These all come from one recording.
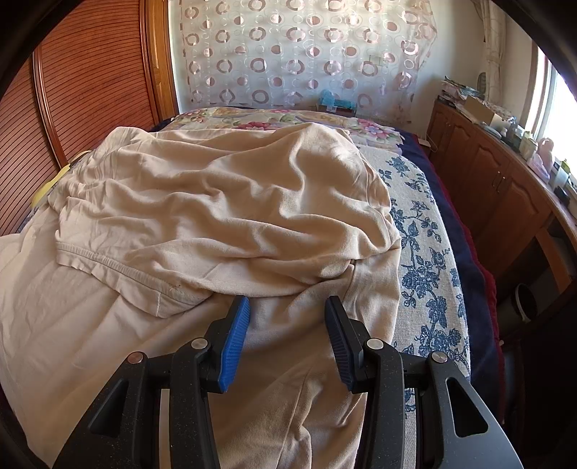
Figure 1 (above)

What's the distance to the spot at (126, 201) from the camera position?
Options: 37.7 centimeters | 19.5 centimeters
19.5 centimeters
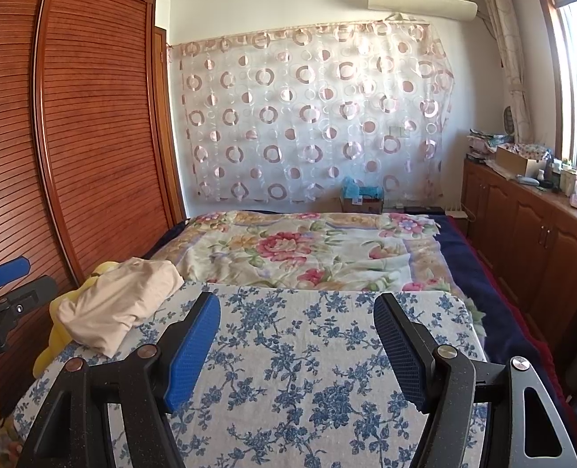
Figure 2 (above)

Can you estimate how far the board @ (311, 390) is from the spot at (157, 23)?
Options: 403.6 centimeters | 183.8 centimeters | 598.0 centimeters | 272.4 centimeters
272.4 centimeters
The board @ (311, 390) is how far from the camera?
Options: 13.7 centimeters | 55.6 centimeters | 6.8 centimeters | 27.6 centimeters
27.6 centimeters
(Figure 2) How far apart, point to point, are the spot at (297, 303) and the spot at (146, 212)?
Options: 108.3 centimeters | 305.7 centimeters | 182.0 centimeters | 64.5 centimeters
108.3 centimeters
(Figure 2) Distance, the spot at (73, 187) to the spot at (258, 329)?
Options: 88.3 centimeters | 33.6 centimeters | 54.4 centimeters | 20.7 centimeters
88.3 centimeters
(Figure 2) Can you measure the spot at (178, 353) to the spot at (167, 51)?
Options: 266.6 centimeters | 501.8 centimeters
266.6 centimeters
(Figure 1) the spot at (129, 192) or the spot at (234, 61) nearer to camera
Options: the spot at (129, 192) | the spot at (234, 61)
the spot at (129, 192)
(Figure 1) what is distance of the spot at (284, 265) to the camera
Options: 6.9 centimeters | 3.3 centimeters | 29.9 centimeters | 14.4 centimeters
14.4 centimeters
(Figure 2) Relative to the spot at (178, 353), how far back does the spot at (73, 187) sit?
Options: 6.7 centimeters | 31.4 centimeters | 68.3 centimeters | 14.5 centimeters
68.3 centimeters
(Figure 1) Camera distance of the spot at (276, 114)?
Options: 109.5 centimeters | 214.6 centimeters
109.5 centimeters
